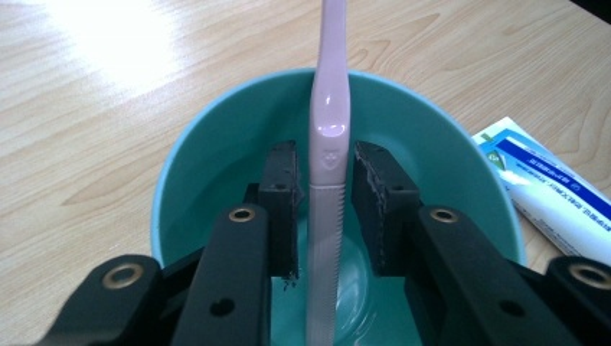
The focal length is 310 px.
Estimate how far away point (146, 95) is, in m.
0.205
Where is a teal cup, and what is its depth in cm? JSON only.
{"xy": [216, 144], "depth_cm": 9.9}
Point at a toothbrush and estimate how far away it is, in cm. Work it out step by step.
Position in the image: (327, 144)
Edges: (310, 172), (346, 173)
Apparent size = √((346 − 310)² + (173 − 172)²) = 36 px
Actual size ≈ 1.0 cm
Depth = focal length × actual size ÷ apparent size = 310 × 1.0 ÷ 36 = 8.6 cm
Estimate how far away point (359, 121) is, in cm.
10.4
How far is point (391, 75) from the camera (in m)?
0.242
